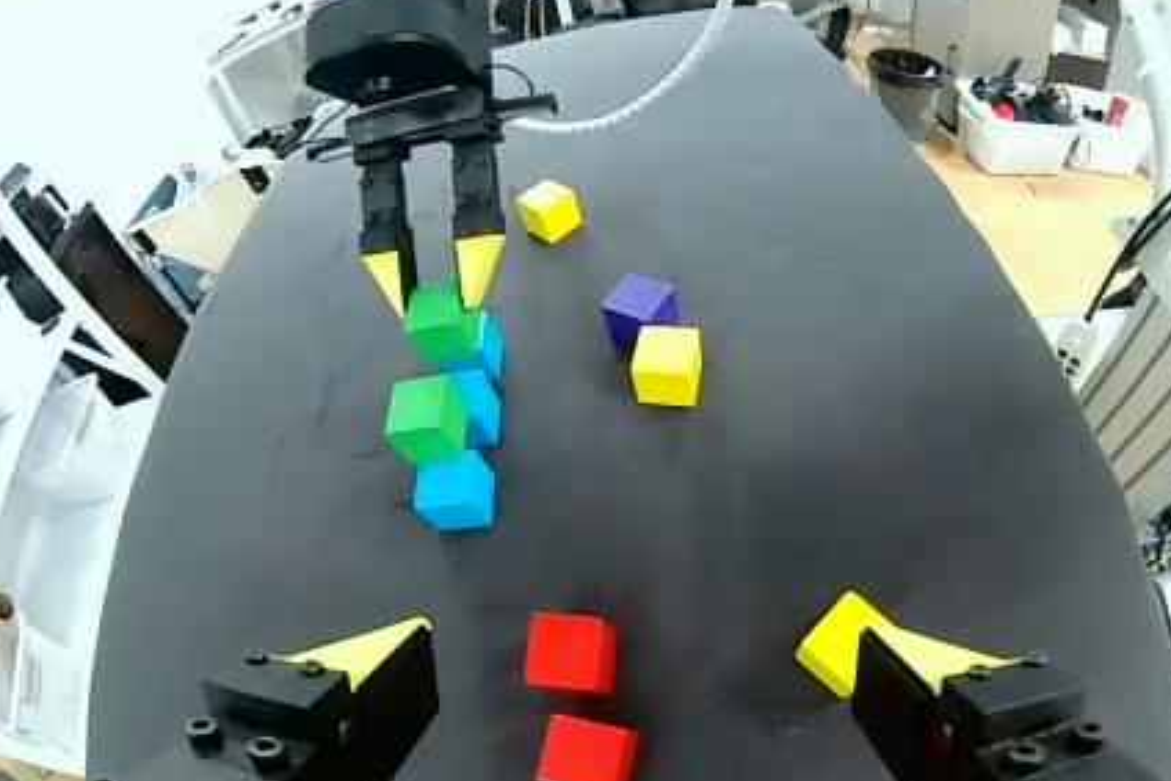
[request] If this photo were mirrored left-to-right, would the green cube located at 429,412 appear on the right or left of the small yellow cube located at 666,351?
A) right B) left
[reply] A)
[request] Reading the scene left to right like a line of text, which comes first, the green cube located at 429,412 or the small yellow cube located at 666,351?
A) the green cube B) the small yellow cube
[reply] A)
[request] If you pan a magnifier downward starting at the photo's top edge, which of the small yellow cube located at 666,351 or the red cube located at 589,757 does it pass over first?
A) the small yellow cube B) the red cube
[reply] A)
[request] To focus on the small yellow cube located at 666,351 instead of the red cube located at 589,757, should a photographer set the lens farther or nearer?
A) farther B) nearer
[reply] A)
[request] If the picture were mirrored top-to-bottom, would the red cube located at 589,757 then sit nearer the top edge than the small yellow cube located at 666,351?
A) yes B) no
[reply] A)
